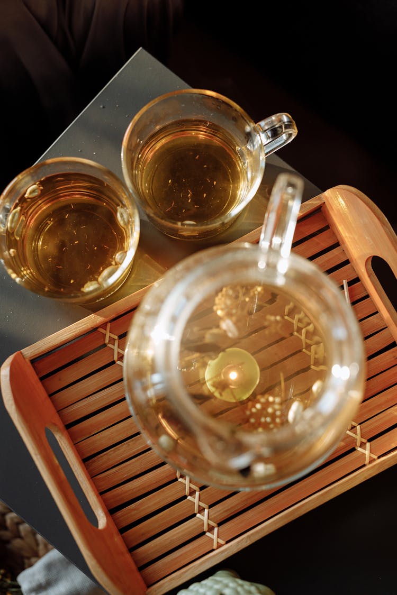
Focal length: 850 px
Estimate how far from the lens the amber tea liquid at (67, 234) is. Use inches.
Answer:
19.2 inches.
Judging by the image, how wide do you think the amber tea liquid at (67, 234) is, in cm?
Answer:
7.5 centimeters.
